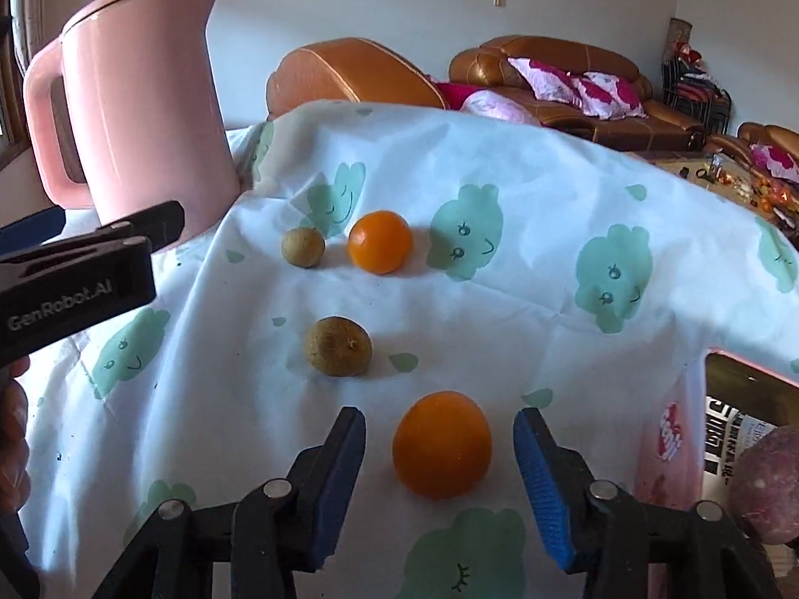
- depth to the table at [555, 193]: 21.0 centimeters.
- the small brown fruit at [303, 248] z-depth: 20.8 centimeters.
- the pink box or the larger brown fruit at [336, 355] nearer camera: The pink box.
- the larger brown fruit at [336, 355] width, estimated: 2.9 centimeters.
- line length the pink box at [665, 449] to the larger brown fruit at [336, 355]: 13.6 centimeters.
